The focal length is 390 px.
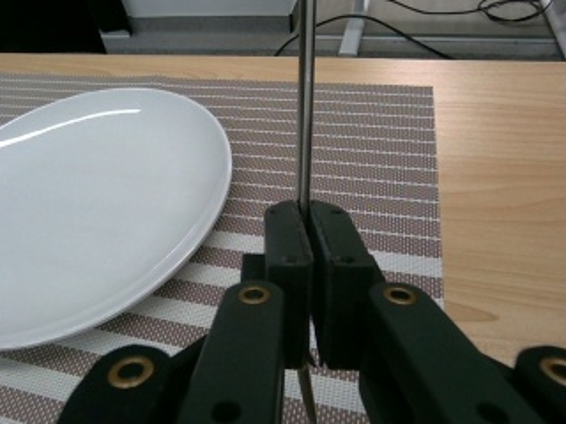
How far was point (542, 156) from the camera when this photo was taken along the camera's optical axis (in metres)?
0.24

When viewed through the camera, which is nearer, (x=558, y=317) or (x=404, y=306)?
(x=404, y=306)

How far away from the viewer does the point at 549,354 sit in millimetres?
60

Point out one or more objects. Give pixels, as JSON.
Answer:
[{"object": "utensil", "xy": [303, 106]}]

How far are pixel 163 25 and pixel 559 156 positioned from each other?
1943 mm

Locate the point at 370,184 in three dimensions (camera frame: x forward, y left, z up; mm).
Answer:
(233, -52, 16)

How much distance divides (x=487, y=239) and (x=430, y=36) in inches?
62.14

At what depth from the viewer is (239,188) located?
0.788ft

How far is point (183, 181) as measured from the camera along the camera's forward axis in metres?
0.24

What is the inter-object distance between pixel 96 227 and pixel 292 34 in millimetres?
1637

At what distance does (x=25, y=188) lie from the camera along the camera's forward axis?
0.25 metres

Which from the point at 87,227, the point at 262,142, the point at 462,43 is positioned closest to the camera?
the point at 87,227

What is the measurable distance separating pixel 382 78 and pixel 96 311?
255mm

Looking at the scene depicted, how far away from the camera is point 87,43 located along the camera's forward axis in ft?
4.22

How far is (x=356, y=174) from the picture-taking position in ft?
0.78

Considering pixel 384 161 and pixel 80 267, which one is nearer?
pixel 80 267

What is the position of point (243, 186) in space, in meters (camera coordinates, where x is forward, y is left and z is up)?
(0.241, 0.025, 0.016)

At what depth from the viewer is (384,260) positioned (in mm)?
199
